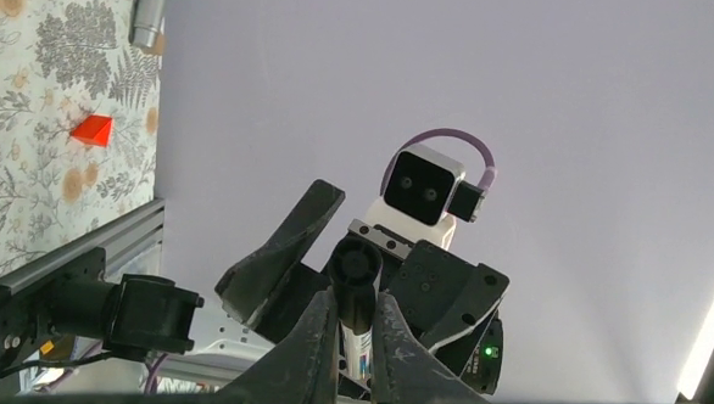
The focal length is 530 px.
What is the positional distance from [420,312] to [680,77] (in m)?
0.705

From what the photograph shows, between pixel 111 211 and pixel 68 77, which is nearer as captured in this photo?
pixel 68 77

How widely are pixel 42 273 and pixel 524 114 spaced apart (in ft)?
2.208

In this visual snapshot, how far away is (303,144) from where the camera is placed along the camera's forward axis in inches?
32.66

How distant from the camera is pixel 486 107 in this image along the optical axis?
2.647 feet

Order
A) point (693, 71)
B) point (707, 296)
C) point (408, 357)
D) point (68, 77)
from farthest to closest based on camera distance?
1. point (707, 296)
2. point (693, 71)
3. point (68, 77)
4. point (408, 357)

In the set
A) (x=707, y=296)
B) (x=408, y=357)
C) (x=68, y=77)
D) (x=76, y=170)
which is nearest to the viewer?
(x=408, y=357)

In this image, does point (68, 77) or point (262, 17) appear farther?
point (262, 17)

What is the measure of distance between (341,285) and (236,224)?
76.6cm

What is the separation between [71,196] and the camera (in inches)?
22.78

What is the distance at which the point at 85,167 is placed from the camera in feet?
1.961

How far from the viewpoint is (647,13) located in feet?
2.514

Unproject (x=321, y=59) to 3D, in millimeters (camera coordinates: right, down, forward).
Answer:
(-54, -214, 798)

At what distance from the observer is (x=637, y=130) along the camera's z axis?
0.807m

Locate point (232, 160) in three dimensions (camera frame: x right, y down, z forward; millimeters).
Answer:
(-199, -66, 840)

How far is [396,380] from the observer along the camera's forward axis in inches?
3.07

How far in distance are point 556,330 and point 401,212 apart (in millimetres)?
663

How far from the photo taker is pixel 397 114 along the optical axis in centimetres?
81.5

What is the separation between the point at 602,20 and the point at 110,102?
684mm

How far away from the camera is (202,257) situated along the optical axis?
2.898 ft

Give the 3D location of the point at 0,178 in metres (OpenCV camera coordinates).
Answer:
(-0.312, -0.021, 0.458)

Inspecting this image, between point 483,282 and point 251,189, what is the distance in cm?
60.5

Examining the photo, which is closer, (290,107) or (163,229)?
(290,107)
